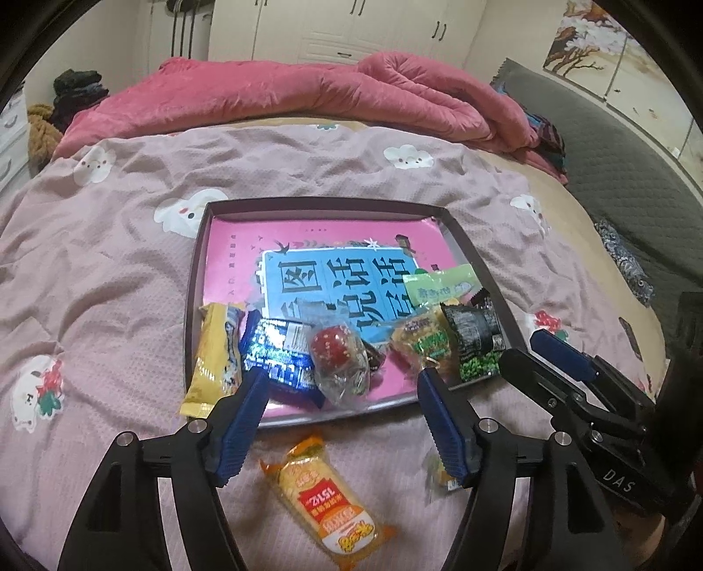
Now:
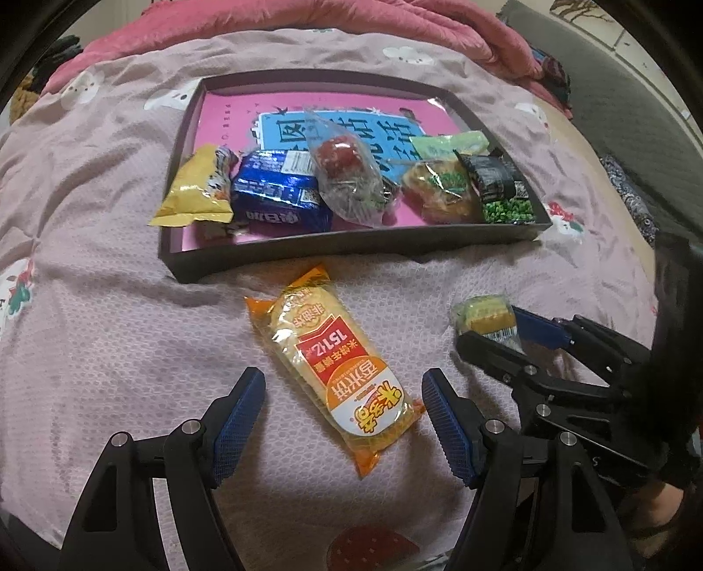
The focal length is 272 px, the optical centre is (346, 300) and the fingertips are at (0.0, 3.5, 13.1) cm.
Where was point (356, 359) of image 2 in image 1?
[341, 507]
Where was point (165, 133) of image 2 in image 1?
[176, 271]
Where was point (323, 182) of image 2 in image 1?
[318, 373]
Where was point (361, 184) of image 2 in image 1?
[349, 379]
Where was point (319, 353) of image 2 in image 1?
[314, 503]
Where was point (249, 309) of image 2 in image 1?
[261, 467]
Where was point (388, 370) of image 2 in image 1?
[364, 512]
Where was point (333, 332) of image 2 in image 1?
[324, 489]
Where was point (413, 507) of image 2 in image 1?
out of view
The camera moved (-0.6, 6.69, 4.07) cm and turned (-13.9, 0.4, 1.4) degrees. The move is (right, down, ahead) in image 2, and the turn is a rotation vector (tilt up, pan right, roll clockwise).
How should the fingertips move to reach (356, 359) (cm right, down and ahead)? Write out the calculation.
Same point in image 1: (341, 507)
Lens distortion: too large to triangulate
Estimated depth: about 12.1 cm
Right of the camera = (x - centre x) * depth / focal length = (356 - 346) * 12.1 / 272 = 0.4 cm
Down from the camera = (y - centre y) * depth / focal length = (359 - 300) * 12.1 / 272 = 2.6 cm
From the fingertips = (right, down, depth) - fingertips = (0.4, 2.6, 12.1) - (0.0, 3.5, 13.1) = (0.4, -0.9, -1.0) cm
If I closed now, would that point be between the fingertips? maybe
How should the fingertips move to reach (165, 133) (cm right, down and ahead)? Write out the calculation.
Same point in image 1: (176, 271)
Lens distortion: too large to triangulate
Estimated depth: about 15.9 cm
Right of the camera: about -15.3 cm
Down from the camera: about -14.2 cm
From the fingertips = (right, down, depth) - fingertips = (-15.3, -14.2, 15.9) - (0.0, 3.5, 13.1) = (-15.3, -17.7, 2.8) cm
If I closed now, would that point be between the fingertips? no
